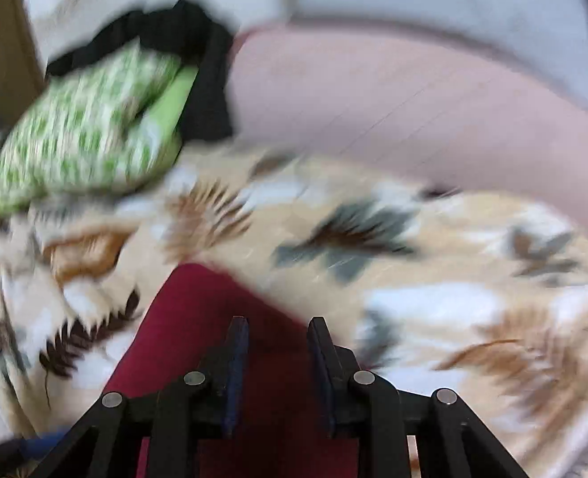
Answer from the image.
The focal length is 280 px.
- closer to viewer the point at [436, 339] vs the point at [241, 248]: point at [436, 339]
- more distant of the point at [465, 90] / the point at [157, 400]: point at [465, 90]
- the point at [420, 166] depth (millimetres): 293
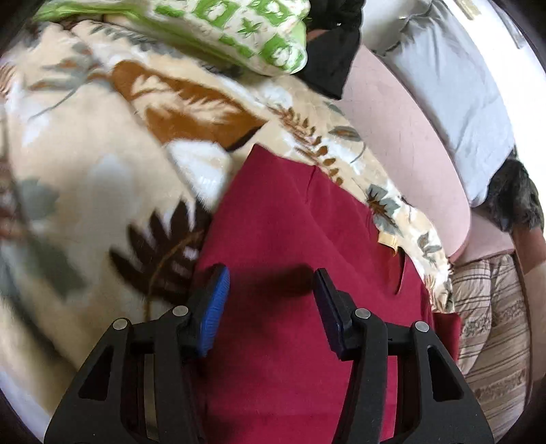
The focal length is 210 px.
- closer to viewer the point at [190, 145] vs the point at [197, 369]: point at [197, 369]
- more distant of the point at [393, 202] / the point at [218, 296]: point at [393, 202]
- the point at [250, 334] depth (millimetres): 103
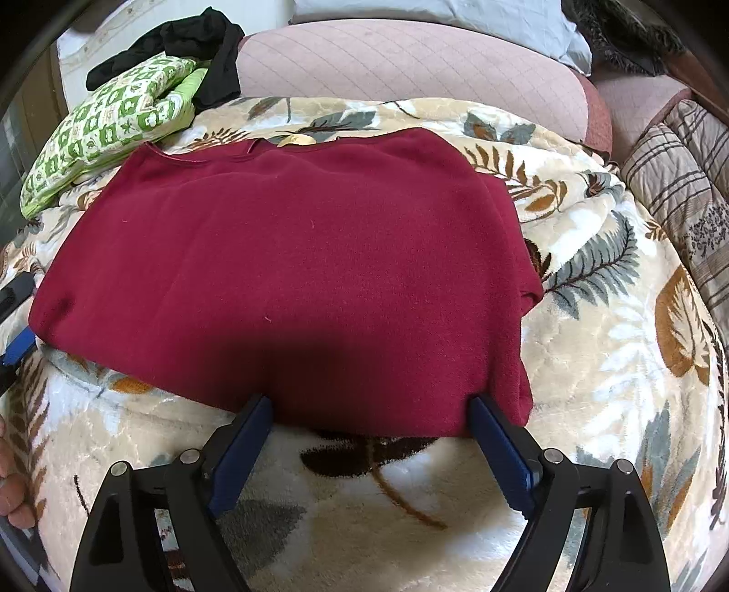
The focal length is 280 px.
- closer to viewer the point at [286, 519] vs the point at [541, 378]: point at [286, 519]
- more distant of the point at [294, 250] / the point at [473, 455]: point at [294, 250]
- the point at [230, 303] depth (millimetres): 117
